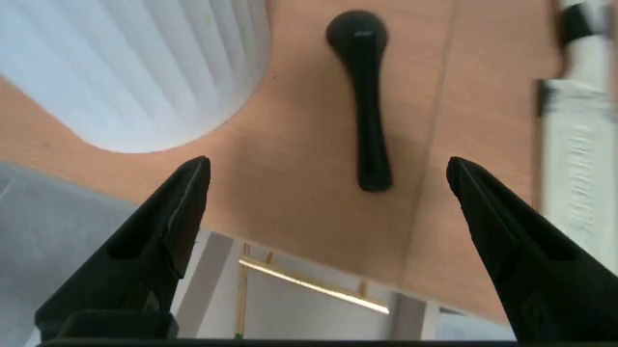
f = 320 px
Which is further off, point (529, 299) or point (379, 49)? Point (379, 49).
What distance is point (451, 279) from the camera at? (in centimetres) 17.3 cm.
Judging from the image, how far is point (158, 168) from point (451, 279)? (in centimetres) 18.9 cm.
Which is more close to camera, point (323, 234) or point (408, 100)? Point (323, 234).
